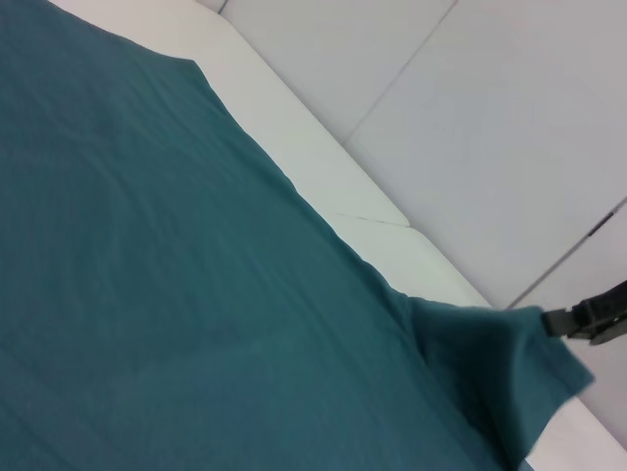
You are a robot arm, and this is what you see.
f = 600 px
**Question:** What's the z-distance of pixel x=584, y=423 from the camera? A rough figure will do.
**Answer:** Around 726 mm

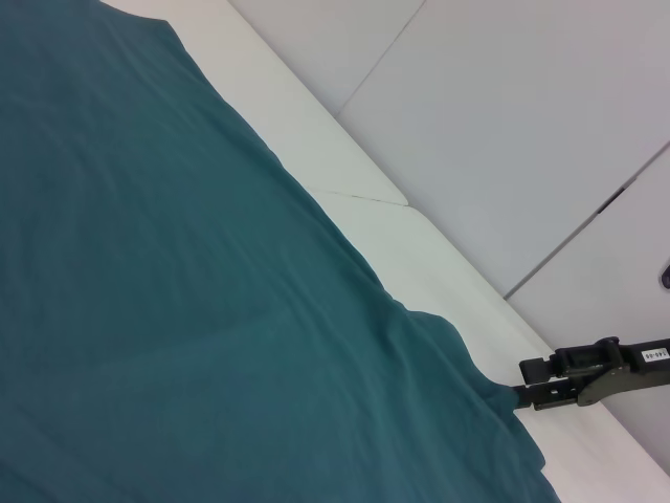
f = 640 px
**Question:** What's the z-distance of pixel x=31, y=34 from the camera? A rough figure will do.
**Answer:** Around 506 mm

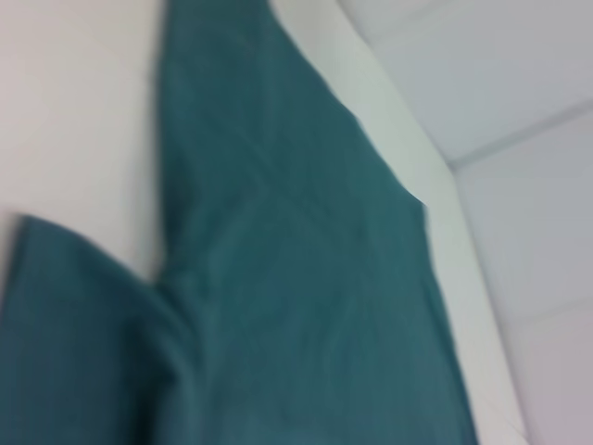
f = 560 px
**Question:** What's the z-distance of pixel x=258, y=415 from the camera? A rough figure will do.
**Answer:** Around 322 mm

